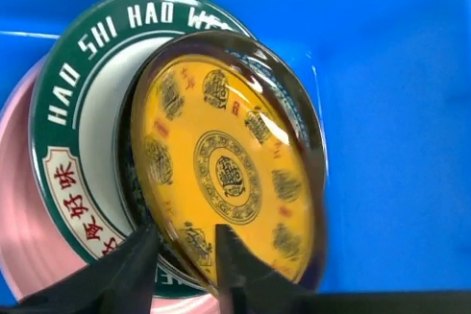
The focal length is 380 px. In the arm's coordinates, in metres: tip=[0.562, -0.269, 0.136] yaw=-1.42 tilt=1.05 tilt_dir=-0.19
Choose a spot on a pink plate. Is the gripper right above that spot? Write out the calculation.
Pink plate: pixel (15, 224)
Going straight down, the gripper lands at: (163, 229)
Error right in the image ~ -0.060 m
Error up in the image ~ 0.004 m
Image right, in the arm's axes = (cos(yaw), sin(yaw)) = (cos(-1.42), sin(-1.42)) = (0.150, -0.989)
Image up, in the arm's axes = (-sin(yaw), cos(yaw)) = (0.989, 0.150)
Move = error right * image right + error up * image up = -0.060 * (0.150, -0.989) + 0.004 * (0.989, 0.150) = (-0.005, 0.060) m
Goal = tip + move = (0.562, -0.269) + (-0.005, 0.060) = (0.557, -0.209) m
Distance to move = sqrt((-0.005)**2 + 0.060**2) = 0.060 m
Lined up (within 0.02 m)? 0.060 >= 0.02, so no
